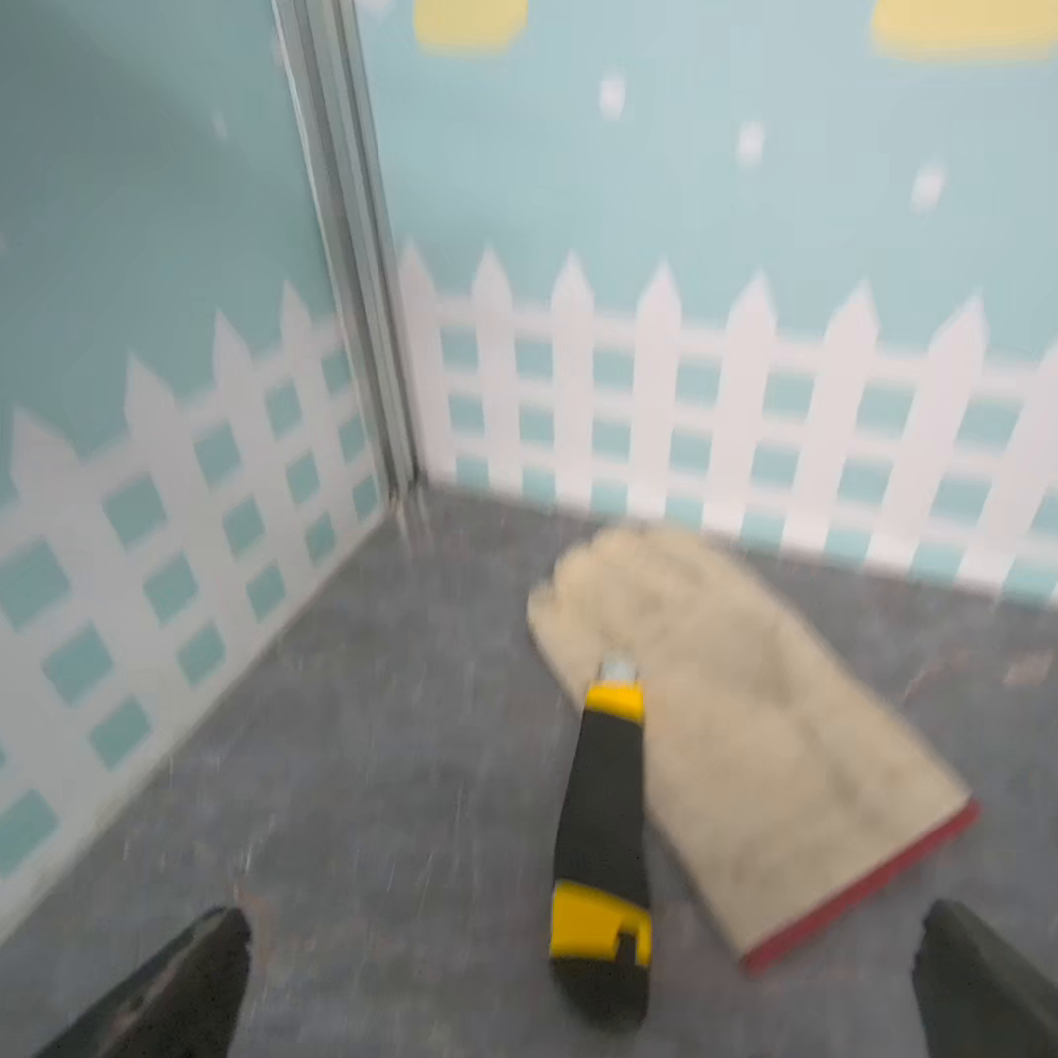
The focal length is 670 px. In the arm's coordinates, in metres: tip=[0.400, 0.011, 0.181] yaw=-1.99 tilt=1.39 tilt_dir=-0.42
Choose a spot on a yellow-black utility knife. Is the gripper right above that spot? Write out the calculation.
Yellow-black utility knife: at (605, 820)
Where the gripper would land: below the picture
Gap right in the picture ≈ 0.009 m
Gap up in the picture ≈ 0.119 m
Picture right, in the arm's axes = (cos(yaw), sin(yaw)) = (cos(-1.99), sin(-1.99)) = (-0.407, -0.913)
Picture up, in the arm's axes = (-sin(yaw), cos(yaw)) = (0.913, -0.407)
Move = gap right · picture right + gap up · picture up = 0.009 · (-0.407, -0.913) + 0.119 · (0.913, -0.407) = (0.105, -0.057) m
Goal = tip + move = (0.400, 0.011) + (0.105, -0.057) = (0.505, -0.046) m
Length of the move = √(0.105² + (-0.057)²) = 0.119 m
Lined up (within 0.02 m)? 0.119 ≥ 0.02, so no
